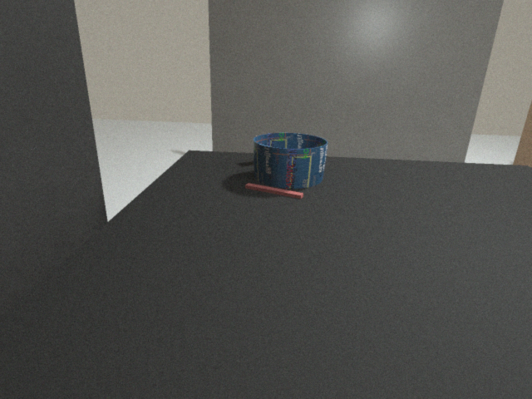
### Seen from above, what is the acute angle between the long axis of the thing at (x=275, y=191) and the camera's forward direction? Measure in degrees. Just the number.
65

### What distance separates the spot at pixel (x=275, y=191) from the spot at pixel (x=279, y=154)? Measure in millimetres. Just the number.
68

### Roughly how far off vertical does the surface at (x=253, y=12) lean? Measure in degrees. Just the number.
0

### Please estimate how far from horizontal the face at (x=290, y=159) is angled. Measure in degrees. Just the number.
88

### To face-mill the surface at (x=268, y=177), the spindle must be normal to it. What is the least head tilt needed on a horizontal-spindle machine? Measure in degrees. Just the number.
5

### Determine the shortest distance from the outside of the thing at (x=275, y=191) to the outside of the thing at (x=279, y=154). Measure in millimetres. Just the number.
20

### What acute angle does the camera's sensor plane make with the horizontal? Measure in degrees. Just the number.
68

